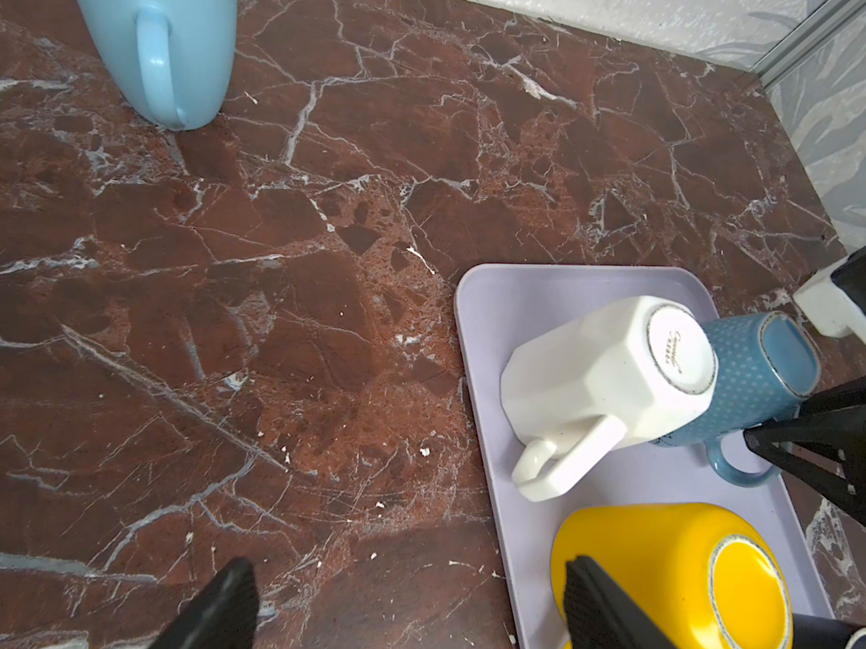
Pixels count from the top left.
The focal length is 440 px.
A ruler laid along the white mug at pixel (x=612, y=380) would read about 12 centimetres.
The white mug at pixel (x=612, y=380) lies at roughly 23 centimetres from the camera.
